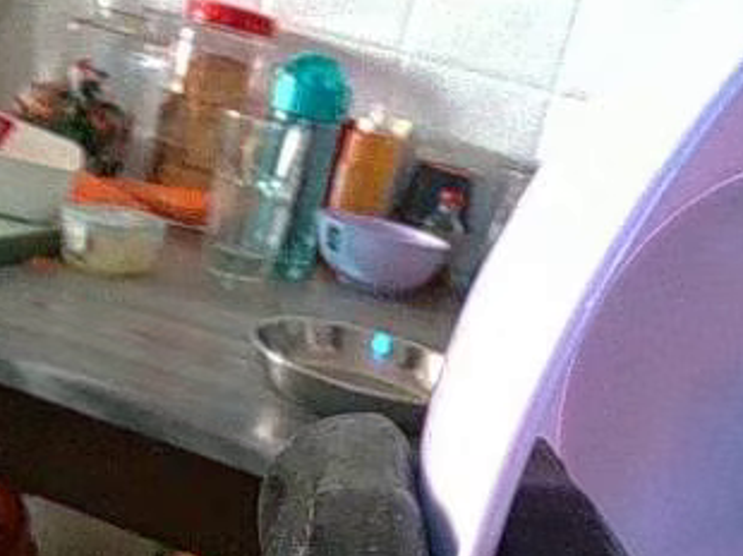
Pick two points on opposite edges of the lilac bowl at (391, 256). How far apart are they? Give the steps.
Actual span ~ 12.8 cm
Opposite edges: (319, 242), (441, 267)
Span in the image = sqrt((441 - 319)**2 + (267 - 242)**2) = 125 px
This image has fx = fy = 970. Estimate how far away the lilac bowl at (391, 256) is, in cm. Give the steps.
Distance from the camera = focal length * actual span / span in the image = 970 * 12.8 / 125 = 99.3 cm
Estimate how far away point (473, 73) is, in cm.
112.9
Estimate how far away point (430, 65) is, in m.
1.140
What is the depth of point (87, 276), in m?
0.782
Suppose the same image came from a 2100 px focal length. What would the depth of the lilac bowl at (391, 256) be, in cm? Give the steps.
Distance from the camera = focal length * actual span / span in the image = 2100 * 12.8 / 125 = 215.0 cm
